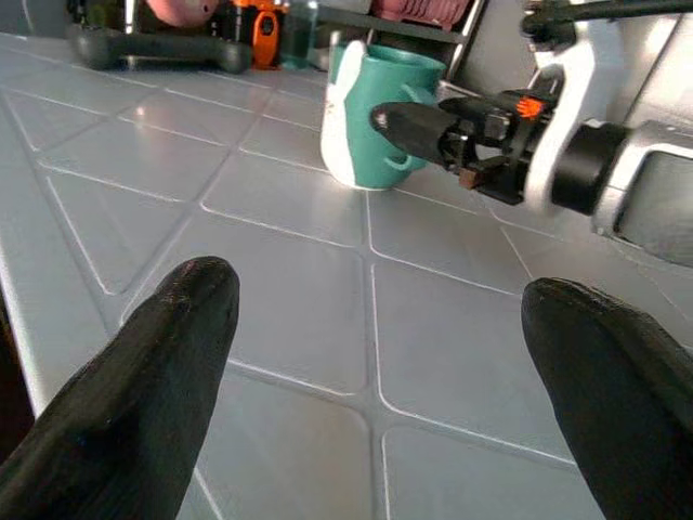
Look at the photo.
From the lens, the mug located at column 360, row 141 is about 30.9cm away.
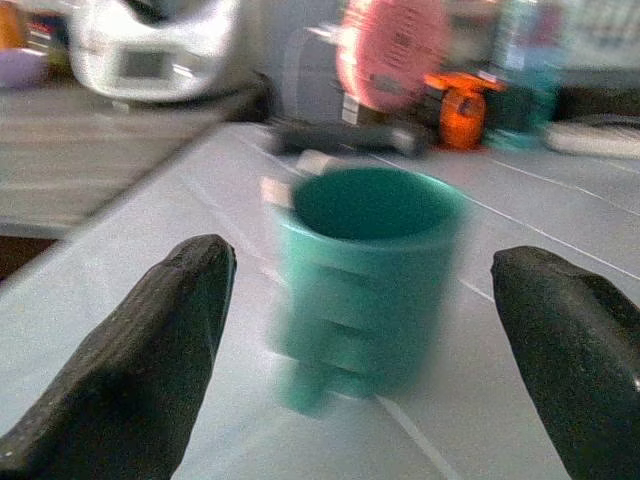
From the lens, the teal cup located at column 365, row 270 is about 14.1cm away.
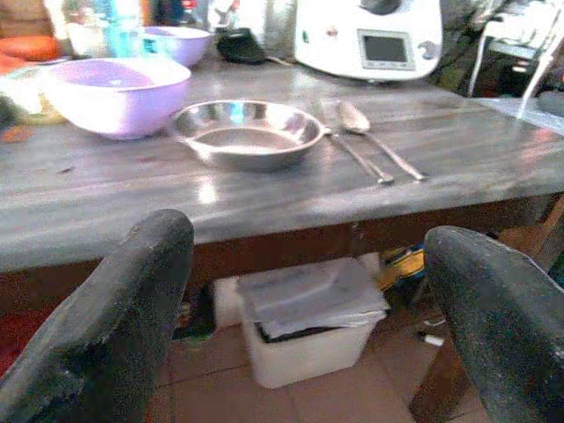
From the lens, point column 107, row 149 is about 35.9cm away.
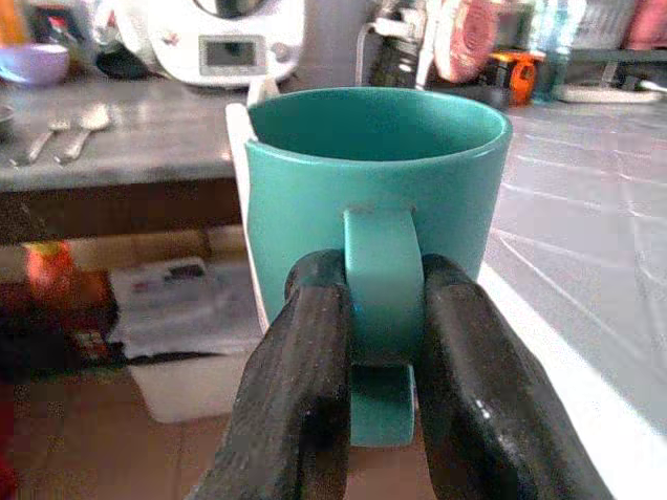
From the lens, the teal mug located at column 374, row 199 is about 9.0cm away.
